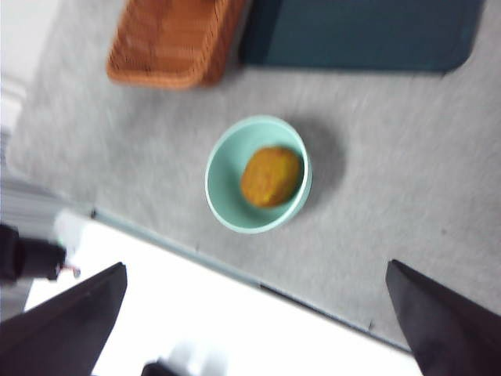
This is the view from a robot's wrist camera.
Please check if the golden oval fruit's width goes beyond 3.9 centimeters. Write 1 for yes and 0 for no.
1
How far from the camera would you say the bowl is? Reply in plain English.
The range from the camera to the bowl is 38.4 centimeters.
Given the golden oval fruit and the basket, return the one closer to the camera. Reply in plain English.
Of the two, the golden oval fruit and the basket, the one nearest the camera is the golden oval fruit.
